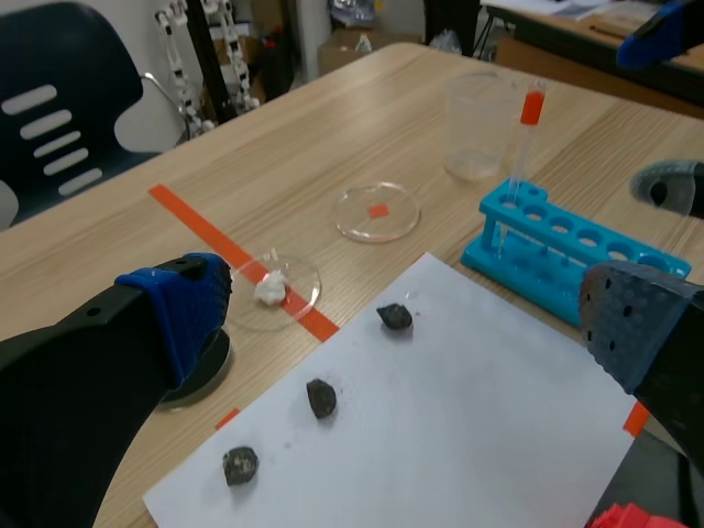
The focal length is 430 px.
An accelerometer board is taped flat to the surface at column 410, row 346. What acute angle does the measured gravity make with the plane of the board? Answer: approx. 90 deg
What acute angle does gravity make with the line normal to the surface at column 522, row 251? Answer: approx. 7 deg
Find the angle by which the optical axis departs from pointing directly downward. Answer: approx. 44 deg
